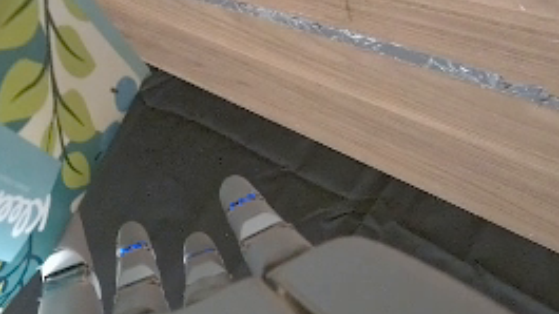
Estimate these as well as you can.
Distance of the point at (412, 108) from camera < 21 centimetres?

nope

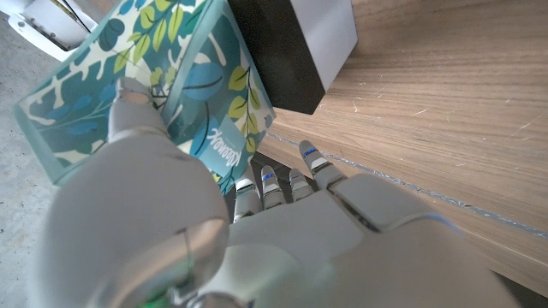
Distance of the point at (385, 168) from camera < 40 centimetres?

yep

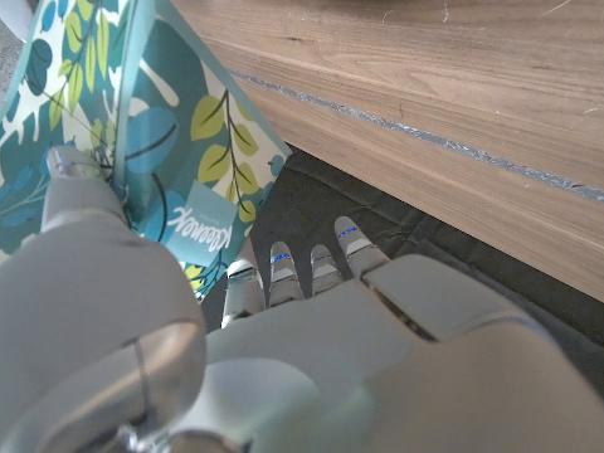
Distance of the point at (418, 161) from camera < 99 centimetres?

yep

